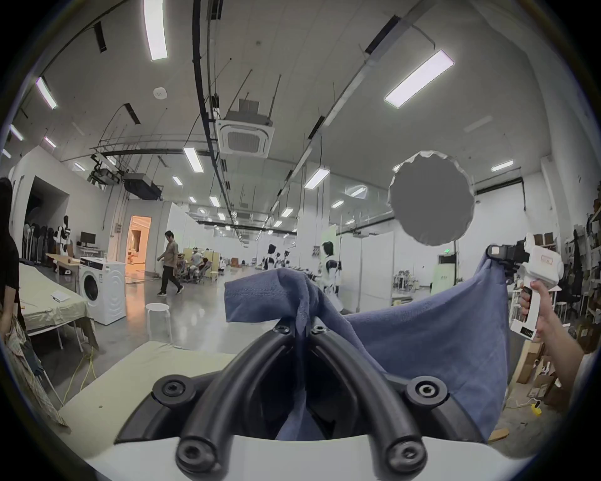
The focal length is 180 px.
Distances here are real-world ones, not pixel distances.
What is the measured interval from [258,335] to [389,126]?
20.188 feet

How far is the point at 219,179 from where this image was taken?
213.50 inches

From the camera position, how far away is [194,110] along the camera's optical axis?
3721mm

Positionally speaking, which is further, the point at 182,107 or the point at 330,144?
the point at 330,144

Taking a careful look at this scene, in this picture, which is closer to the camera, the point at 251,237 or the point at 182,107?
the point at 182,107

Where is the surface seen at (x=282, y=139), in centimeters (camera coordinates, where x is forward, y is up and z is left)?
(559.7, 359.0, 63.8)

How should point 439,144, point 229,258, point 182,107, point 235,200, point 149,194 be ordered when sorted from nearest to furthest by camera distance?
point 182,107, point 439,144, point 149,194, point 229,258, point 235,200

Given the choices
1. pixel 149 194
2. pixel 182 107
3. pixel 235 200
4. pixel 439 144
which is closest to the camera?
pixel 182 107

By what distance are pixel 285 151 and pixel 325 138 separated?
1.678 meters

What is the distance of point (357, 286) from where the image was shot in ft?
12.600

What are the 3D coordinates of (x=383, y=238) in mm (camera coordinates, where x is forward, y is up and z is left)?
(3157, 60, -1582)

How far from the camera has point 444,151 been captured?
4316 millimetres

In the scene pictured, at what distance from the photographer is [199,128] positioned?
443.6cm

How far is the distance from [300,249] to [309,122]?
4.467m

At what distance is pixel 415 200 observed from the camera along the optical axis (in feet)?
4.369

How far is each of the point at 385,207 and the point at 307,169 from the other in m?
5.386

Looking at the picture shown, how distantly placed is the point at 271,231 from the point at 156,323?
24.666 feet

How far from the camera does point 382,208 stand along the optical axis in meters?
9.642

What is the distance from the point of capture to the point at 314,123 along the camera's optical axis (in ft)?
15.356

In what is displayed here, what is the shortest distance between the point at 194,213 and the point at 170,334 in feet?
26.737

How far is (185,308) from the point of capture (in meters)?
3.149

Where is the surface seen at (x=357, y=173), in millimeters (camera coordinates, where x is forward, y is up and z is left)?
(7289, 3039, -2522)

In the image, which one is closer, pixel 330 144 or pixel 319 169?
pixel 319 169
